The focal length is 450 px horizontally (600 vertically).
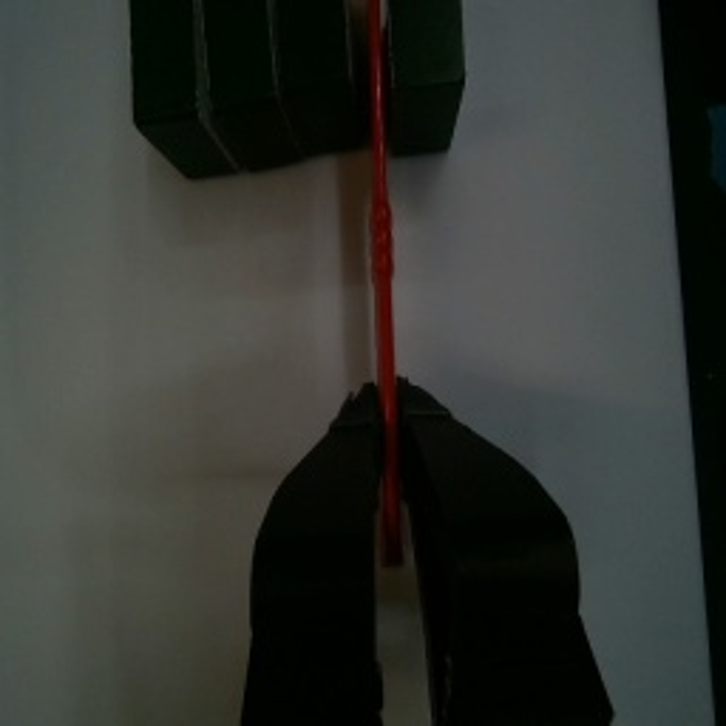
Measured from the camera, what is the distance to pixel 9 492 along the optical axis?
18.1 centimetres

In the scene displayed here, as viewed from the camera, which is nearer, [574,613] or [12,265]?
[574,613]

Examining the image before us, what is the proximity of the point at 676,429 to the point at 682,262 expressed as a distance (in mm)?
47

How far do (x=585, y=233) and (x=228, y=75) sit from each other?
0.13m

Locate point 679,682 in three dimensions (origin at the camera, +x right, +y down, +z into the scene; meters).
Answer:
(0.113, 0.083, 0.159)

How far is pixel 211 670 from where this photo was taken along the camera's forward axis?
17.2 centimetres

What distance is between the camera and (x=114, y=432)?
7.04 inches

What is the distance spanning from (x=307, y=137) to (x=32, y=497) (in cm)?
15.5

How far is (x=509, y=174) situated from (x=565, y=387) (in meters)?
0.07

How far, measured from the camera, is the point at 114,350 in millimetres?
180

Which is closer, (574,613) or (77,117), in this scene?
(574,613)

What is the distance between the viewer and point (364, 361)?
0.564 ft

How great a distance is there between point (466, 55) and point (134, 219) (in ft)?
0.47

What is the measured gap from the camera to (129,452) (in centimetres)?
17.8

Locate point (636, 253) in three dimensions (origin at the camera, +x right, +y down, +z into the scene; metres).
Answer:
(0.103, -0.034, 0.167)

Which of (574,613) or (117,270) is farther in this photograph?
(117,270)

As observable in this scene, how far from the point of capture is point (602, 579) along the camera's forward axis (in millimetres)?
162

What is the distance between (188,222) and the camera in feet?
0.59

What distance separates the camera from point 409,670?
0.539 ft

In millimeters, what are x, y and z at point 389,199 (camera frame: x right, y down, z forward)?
(10, -51, 174)

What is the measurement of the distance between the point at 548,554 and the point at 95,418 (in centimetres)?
17.6
